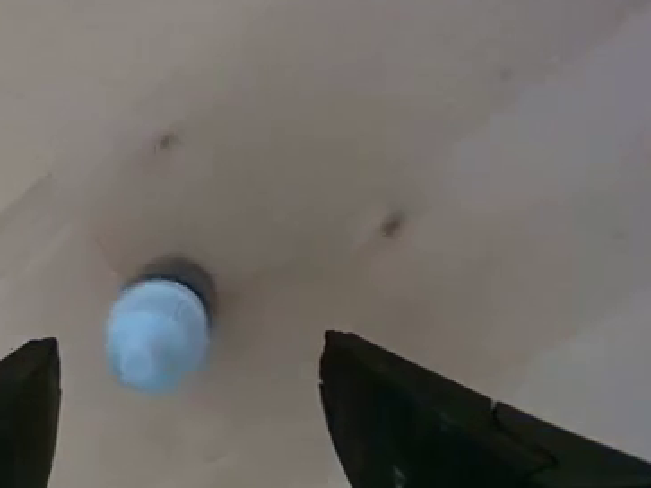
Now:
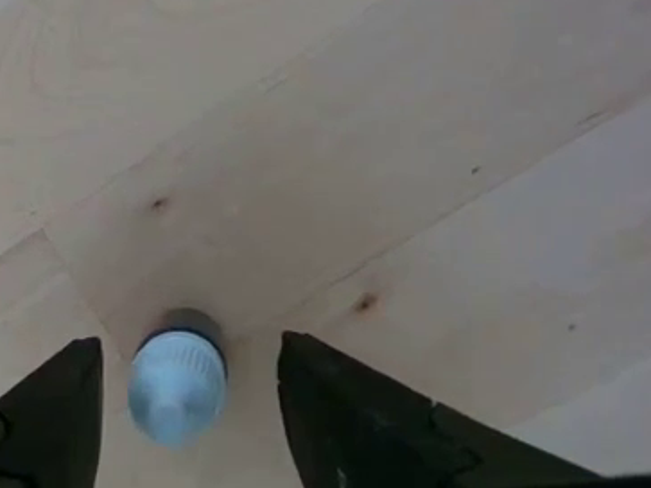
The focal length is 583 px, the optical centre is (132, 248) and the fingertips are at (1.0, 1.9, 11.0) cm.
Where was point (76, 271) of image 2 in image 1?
[84, 220]
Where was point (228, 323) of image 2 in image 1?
[238, 263]
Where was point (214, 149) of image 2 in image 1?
[216, 80]
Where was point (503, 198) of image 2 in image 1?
[528, 107]
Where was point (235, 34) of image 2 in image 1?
out of view
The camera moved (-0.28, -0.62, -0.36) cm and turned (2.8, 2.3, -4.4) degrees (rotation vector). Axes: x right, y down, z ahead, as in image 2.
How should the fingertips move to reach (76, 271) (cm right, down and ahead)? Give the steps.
In image 1: (84, 220)
Lens distortion: small
Without the rotation = (84, 220) rotated by (-2.8, -2.3, 4.4) degrees = (62, 244)
Parallax in y = 244 − 271 = -27 px
Pixels from centre = 244 − 248 = -4 px
Depth = (focal length × move down − pixels from centre × move ahead) / parallax = (583 × (-0.62) − (-4) × (-0.36)) / (-27) = (-361.46 − 1.44) / (-27) = -362.9 / (-27) = 13.4 cm
Right of the camera = (x − centre x) × depth / focal length = (76 − 132) × 13.4 / 583 = -1.3 cm
Down from the camera = (y − centre y) × depth / focal length = (271 − 248) × 13.4 / 583 = 0.5 cm
From the fingertips = (right, down, depth) − fingertips = (-1.3, 0.5, 13.4) − (1.0, 1.9, 11.0) = (-2.3, -1.4, 2.4) cm
Is that point where the fingertips would close? no
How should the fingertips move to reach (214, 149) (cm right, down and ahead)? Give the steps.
In image 1: (216, 80)
Lens distortion: small
Without the rotation = (216, 80) rotated by (-2.8, -2.3, 4.4) degrees = (203, 117)
Parallax in y = 117 − 149 = -32 px
Pixels from centre = 117 − 248 = -131 px
Depth = (focal length × move down − pixels from centre × move ahead) / parallax = (583 × (-0.62) − (-131) × (-0.36)) / (-32) = (-361.46 − 47.16) / (-32) = -408.62 / (-32) = 12.8 cm
Right of the camera = (x − centre x) × depth / focal length = (214 − 132) × 12.8 / 583 = 1.8 cm
Down from the camera = (y − centre y) × depth / focal length = (149 − 248) × 12.8 / 583 = -2.2 cm
From the fingertips = (right, down, depth) − fingertips = (1.8, -2.2, 12.8) − (1.0, 1.9, 11.0) = (0.8, -4.1, 1.8) cm
Is that point where the fingertips would close? no
